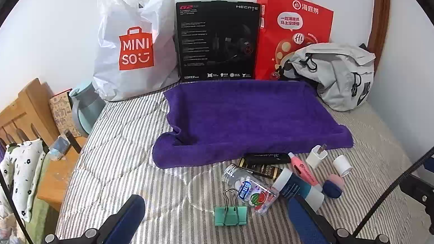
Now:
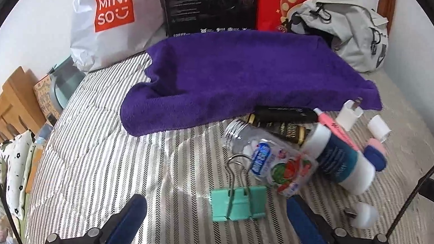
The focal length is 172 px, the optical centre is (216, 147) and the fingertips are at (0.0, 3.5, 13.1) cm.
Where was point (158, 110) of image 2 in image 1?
[180, 155]
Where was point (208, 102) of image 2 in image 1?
[214, 152]
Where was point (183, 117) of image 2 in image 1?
[197, 160]
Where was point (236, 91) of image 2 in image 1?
[234, 144]
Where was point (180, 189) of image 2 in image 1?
[195, 206]
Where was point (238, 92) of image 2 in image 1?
[235, 144]
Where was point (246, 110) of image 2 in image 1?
[239, 156]
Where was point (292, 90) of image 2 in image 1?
[272, 141]
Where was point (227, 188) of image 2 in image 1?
[224, 206]
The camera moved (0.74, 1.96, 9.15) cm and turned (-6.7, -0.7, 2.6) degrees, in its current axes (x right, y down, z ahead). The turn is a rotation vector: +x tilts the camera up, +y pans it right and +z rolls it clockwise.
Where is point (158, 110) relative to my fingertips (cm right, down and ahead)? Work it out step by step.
Same point in image 1: (180, 155)
Lens distortion: too large to triangulate
Depth: about 15.6 cm
Right of the camera: about -5.6 cm
Down from the camera: about -3.5 cm
From the fingertips = (right, down, depth) - fingertips = (-5.6, -3.5, 15.6) - (0.0, 3.5, 13.1) = (-5.6, -7.0, 2.5) cm
Between the fingers? no
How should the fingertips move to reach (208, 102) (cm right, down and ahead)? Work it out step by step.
Same point in image 1: (214, 152)
Lens distortion: small
Corrected for the turn = (214, 152) rotated by (6.7, 0.7, -2.6) degrees = (216, 132)
Parallax in y = 132 - 102 = 30 px
Pixels from centre = 132 - 147 = -15 px
Depth = (focal length * move down - pixels from centre * move ahead) / parallax = (172 * 1.96 - (-15) * 9.15) / 30 = (337.12 - (-137.25)) / 30 = 474.37 / 30 = 15.8 cm
Right of the camera = (x - centre x) * depth / focal length = (208 - 216) * 15.8 / 172 = -0.7 cm
Down from the camera = (y - centre y) * depth / focal length = (102 - 147) * 15.8 / 172 = -4.1 cm
From the fingertips = (right, down, depth) - fingertips = (-0.7, -4.1, 15.8) - (0.0, 3.5, 13.1) = (-0.7, -7.6, 2.7) cm
Between the fingers? no
